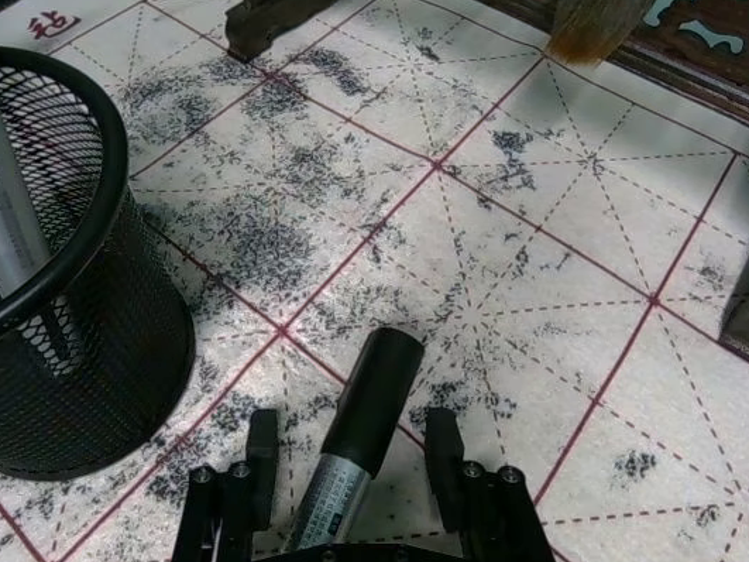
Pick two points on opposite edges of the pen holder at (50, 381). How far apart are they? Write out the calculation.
Real size ≈ 12.0 cm
Edges: (36, 54), (36, 477)
Size in the image = 477 - 54 = 423 px
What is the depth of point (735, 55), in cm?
18.0
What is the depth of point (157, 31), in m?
0.291
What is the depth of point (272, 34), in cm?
28.1
